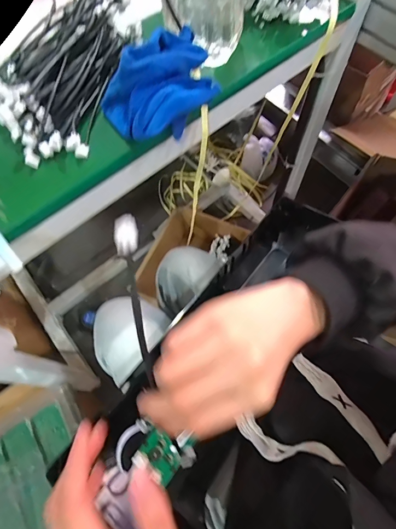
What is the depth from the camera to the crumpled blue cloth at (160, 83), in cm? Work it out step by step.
Edges: (105, 91), (220, 91)
True size across the view ≈ 13.2 cm
Size in the image = 220 - 105 = 115 px
Focal length ≈ 330 px
Depth = focal length × true size / size in the image = 330 × 13.2 / 115 = 37.9 cm
